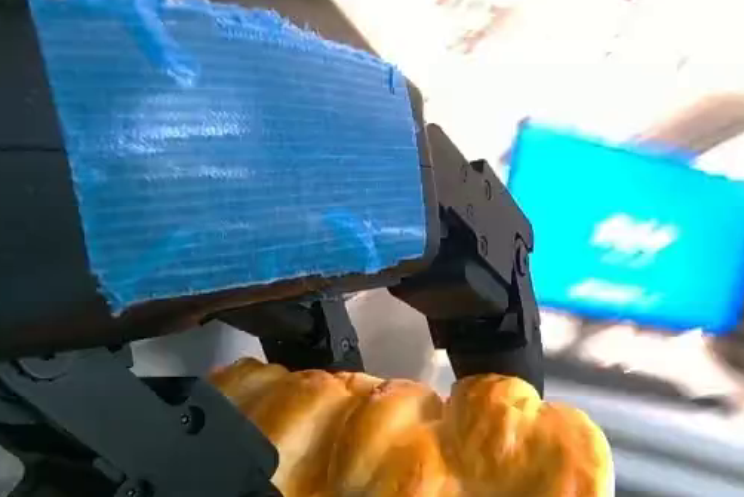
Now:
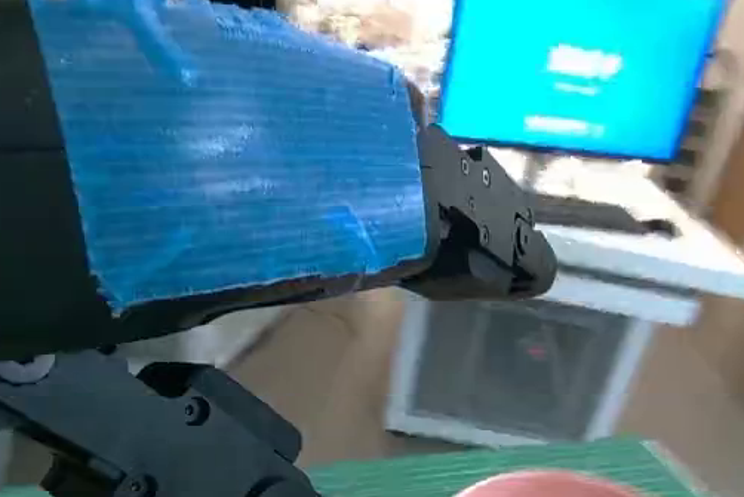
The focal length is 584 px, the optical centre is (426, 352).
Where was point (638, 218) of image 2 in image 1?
[693, 395]
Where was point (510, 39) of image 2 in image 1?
[560, 208]
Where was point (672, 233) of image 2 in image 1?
[730, 411]
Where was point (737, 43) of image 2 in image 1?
out of view
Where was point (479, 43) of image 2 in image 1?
[529, 210]
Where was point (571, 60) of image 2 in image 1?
[621, 231]
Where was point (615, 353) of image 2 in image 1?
out of view
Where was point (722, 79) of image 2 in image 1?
out of view
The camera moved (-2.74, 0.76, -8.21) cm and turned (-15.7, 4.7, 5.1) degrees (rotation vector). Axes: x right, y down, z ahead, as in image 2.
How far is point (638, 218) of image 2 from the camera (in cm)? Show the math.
In image 1: (693, 395)
Lens distortion: small
Without the rotation = (693, 395) rotated by (15.7, -4.7, -5.1) degrees = (638, 213)
Shift in y = 213 − 218 = -5 px, too small to triangulate
Depth ≈ 127.1 cm
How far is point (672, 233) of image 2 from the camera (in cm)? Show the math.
In image 1: (730, 411)
Lens distortion: small
Without the rotation = (730, 411) rotated by (15.7, -4.7, -5.1) degrees = (672, 226)
Shift in y = 226 − 233 = -7 px, too small to triangulate
Depth ≈ 124.7 cm
